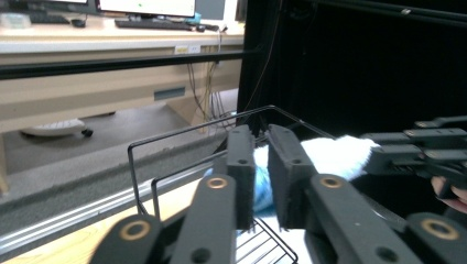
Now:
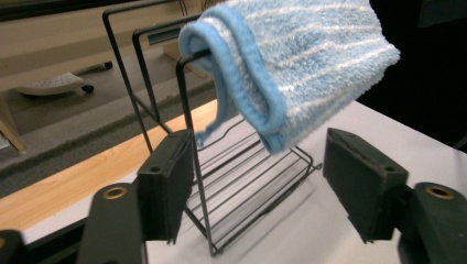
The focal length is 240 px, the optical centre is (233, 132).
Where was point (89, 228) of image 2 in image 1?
on the gripper
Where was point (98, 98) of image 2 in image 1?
[95, 143]
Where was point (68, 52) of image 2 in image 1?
[77, 101]
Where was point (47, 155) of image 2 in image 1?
[30, 199]
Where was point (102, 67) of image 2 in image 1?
[106, 114]
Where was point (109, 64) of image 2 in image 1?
[112, 113]
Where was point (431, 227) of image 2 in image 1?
on the gripper
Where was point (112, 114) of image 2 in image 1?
[106, 162]
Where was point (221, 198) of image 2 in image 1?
out of view
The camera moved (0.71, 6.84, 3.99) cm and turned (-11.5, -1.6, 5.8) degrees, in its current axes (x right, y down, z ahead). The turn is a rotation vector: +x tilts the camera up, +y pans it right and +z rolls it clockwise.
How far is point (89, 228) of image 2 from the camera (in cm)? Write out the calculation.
Same point in image 1: it moves with the camera, so can't triangulate
Estimated depth ≈ 5.4 cm
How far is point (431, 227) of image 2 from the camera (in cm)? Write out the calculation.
Same point in image 1: it moves with the camera, so can't triangulate
Estimated depth ≈ 5.3 cm
